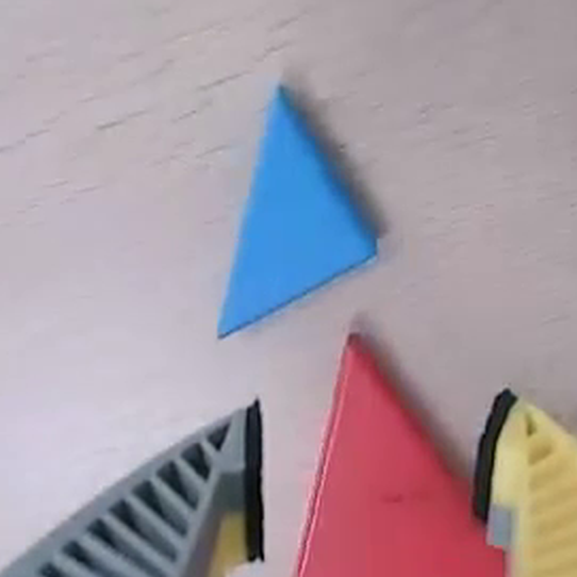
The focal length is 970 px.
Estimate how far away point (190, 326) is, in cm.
18.6
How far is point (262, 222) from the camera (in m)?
0.175
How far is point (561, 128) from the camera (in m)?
0.168
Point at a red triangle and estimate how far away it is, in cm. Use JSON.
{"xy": [397, 518], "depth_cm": 19.3}
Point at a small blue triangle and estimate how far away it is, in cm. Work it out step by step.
Pixel: (288, 222)
Edges: (244, 208), (377, 238)
Span in pixels = √((377 − 244)² + (238 − 208)²) = 136 px
True span ≈ 2.5 cm
Distance = focal length × true span ÷ span in pixels = 970 × 2.5 ÷ 136 = 17.8 cm
